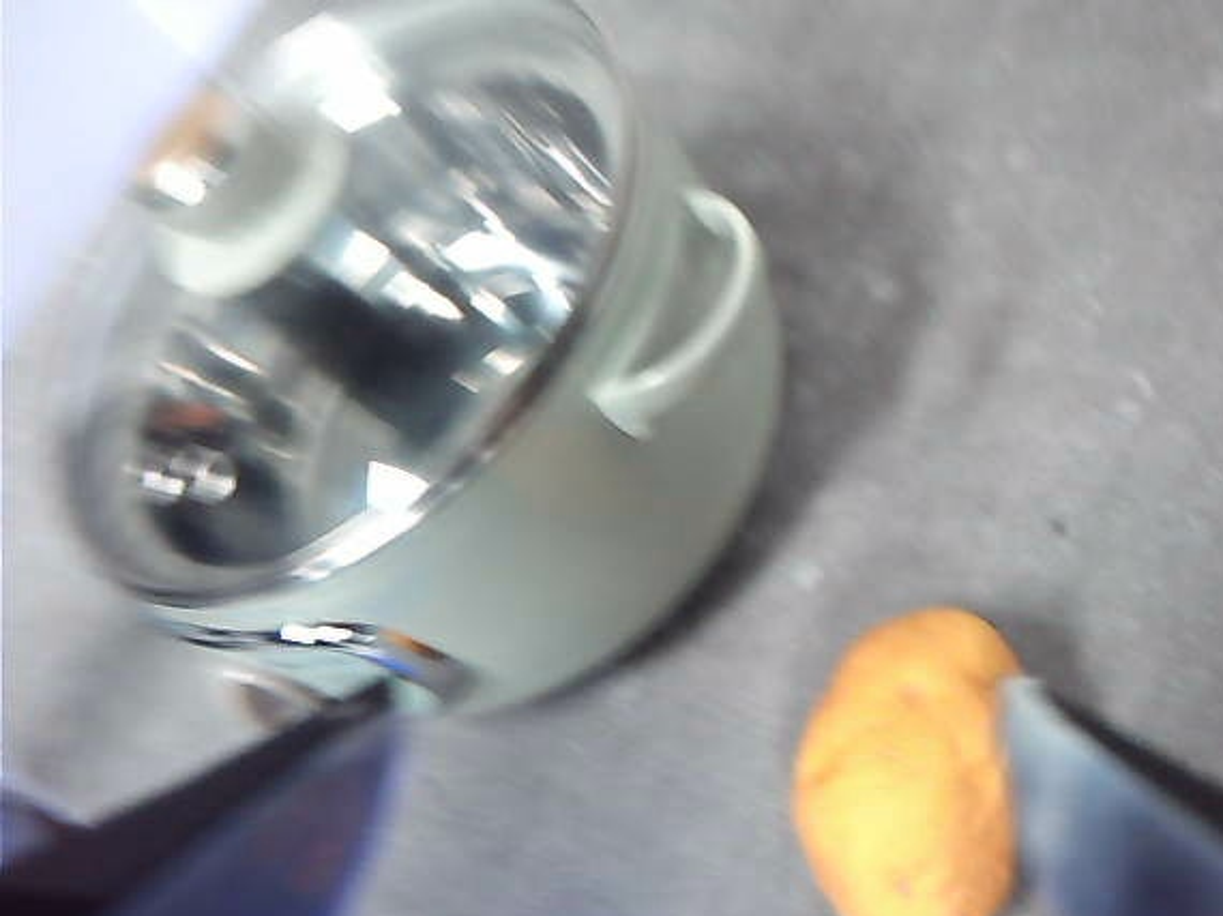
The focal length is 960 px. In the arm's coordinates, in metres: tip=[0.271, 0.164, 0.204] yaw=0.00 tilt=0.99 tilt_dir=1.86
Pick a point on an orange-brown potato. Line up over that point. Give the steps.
Orange-brown potato: pixel (904, 788)
Where the gripper would land: (923, 899)
Error right in the picture ≈ 0.000 m
Error up in the picture ≈ 0.025 m
Picture right, in the arm's axes = (cos(yaw), sin(yaw)) = (cos(0.00), sin(0.00)) = (1.000, 0.000)
Picture up, in the arm's axes = (-sin(yaw), cos(yaw)) = (0.000, 1.000)
Move = error right × picture right + error up × picture up = 0.000 × (1.000, 0.000) + 0.025 × (0.000, 1.000) = (0.000, 0.025) m
New position = tip + move = (0.271, 0.164) + (0.000, 0.025) = (0.271, 0.189) m
Distance to move = √(0.000² + 0.025²) = 0.025 m
Lined up already (within 0.02 m)? 0.025 ≥ 0.02, so no
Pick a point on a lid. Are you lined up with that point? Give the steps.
Lid: pixel (335, 387)
Where the gripper would land: (923, 899)
Error right in the picture ≈ -0.221 m
Error up in the picture ≈ 0.214 m
Picture right, in the arm's axes = (cos(yaw), sin(yaw)) = (cos(0.00), sin(0.00)) = (1.000, 0.000)
Picture up, in the arm's axes = (-sin(yaw), cos(yaw)) = (0.000, 1.000)
Move = error right × picture right + error up × picture up = -0.221 × (1.000, 0.000) + 0.214 × (0.000, 1.000) = (-0.221, 0.214) m
New position = tip + move = (0.271, 0.164) + (-0.221, 0.214) = (0.050, 0.378) m
Distance to move = √((-0.221)² + 0.214²) = 0.308 m
Lined up (within 0.02 m)? 0.308 ≥ 0.02, so no
